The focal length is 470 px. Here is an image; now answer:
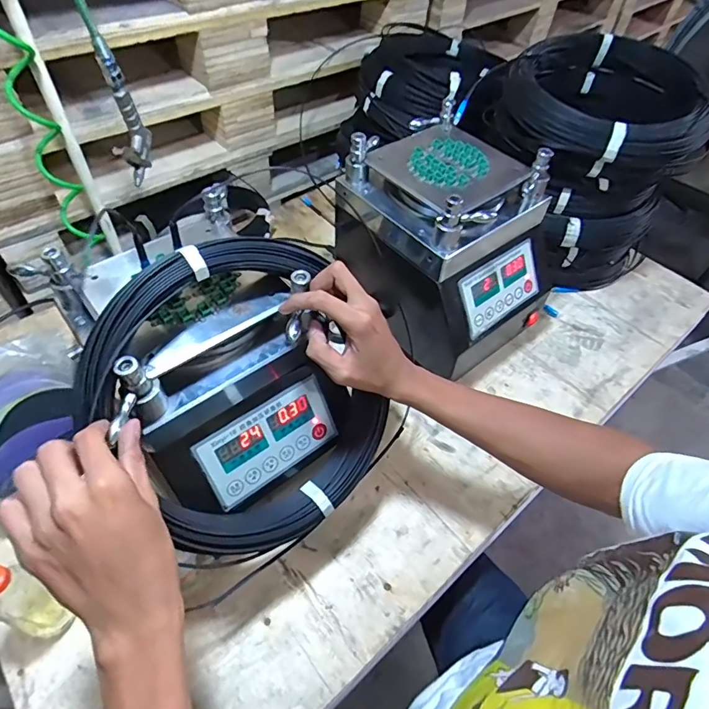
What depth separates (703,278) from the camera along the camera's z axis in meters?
2.27

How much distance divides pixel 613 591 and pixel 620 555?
0.083 ft

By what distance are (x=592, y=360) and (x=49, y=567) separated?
79.2cm

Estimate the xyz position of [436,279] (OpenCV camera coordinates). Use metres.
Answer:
(0.107, -0.098, 0.618)

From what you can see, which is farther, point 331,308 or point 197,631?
point 197,631

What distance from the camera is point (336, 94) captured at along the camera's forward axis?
3.525 feet

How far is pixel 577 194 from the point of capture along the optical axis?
75.9cm

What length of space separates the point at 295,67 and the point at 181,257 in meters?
0.75

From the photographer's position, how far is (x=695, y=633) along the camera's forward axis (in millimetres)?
216

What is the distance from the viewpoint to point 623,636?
0.26 meters

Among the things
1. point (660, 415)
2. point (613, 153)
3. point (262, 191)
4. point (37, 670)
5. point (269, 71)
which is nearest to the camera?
point (37, 670)

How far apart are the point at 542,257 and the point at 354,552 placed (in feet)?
1.93

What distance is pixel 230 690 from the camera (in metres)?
0.50

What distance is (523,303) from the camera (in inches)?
28.18

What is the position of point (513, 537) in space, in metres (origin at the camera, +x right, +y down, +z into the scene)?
(0.449, 0.515, 1.324)

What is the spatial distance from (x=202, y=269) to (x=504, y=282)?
1.478 ft

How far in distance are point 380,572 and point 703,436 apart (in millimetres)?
1682

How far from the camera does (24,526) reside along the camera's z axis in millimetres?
307

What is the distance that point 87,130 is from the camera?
31.27 inches

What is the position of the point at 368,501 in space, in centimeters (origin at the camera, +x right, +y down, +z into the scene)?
(1.9, 19.9, 63.3)

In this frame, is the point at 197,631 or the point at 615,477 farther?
the point at 197,631

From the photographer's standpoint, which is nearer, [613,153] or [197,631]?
[197,631]

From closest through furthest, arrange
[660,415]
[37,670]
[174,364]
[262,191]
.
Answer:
[174,364]
[37,670]
[262,191]
[660,415]
